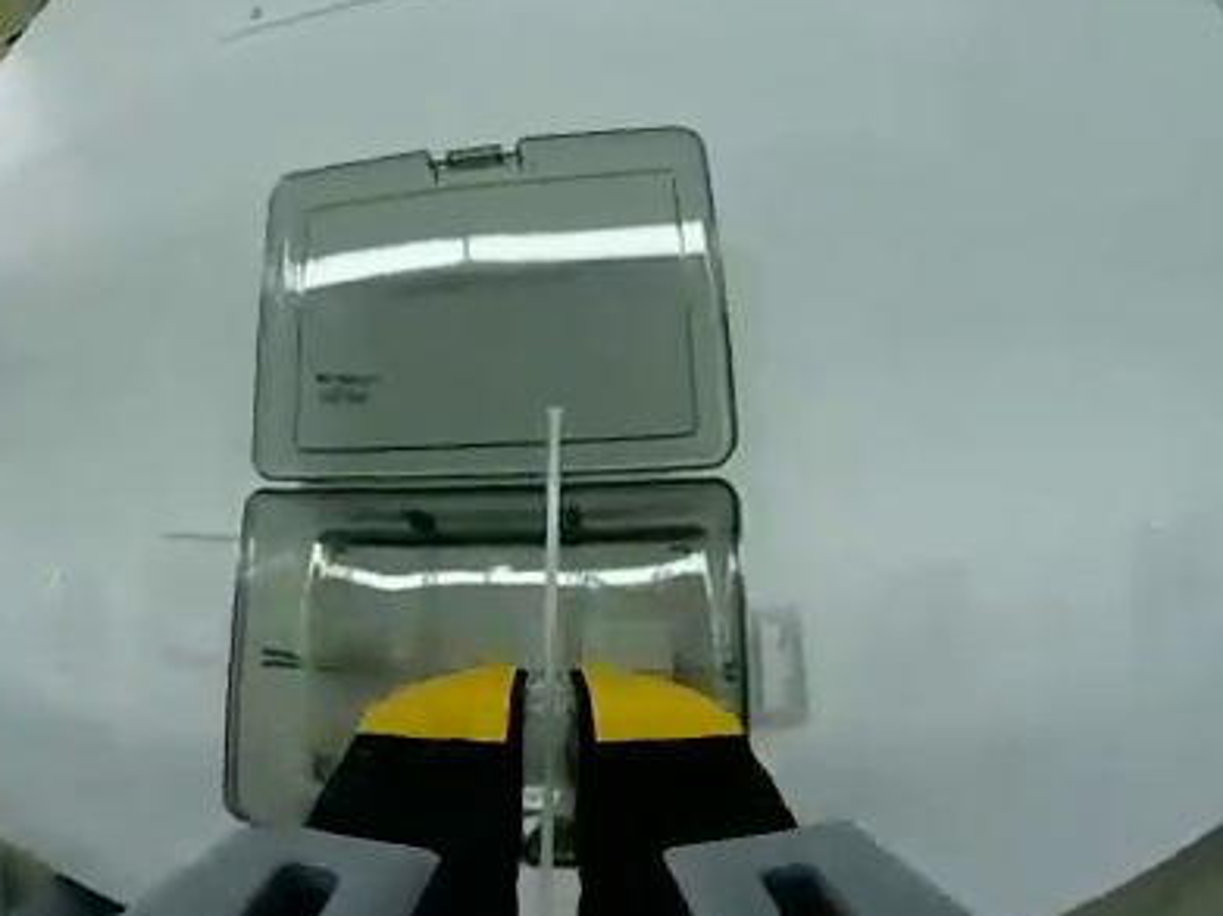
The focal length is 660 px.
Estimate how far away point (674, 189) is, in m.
0.218
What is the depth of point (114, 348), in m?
0.319
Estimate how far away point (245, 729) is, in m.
0.183
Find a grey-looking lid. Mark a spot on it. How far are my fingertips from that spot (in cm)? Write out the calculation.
Where the fingertips would meet: at (580, 643), depth ≈ 12.8 cm
Grey-looking lid: at (458, 292), depth ≈ 23.0 cm
Forward = object depth - fingertip depth = 23.0 - 12.8 = 10.2 cm
Right of the fingertips ≈ -3.5 cm
Down from the fingertips ≈ -8.4 cm
Distance = √(forward² + right² + down²) = √(10.2² + (-3.5)² + (-8.4)²) = 13.7 cm
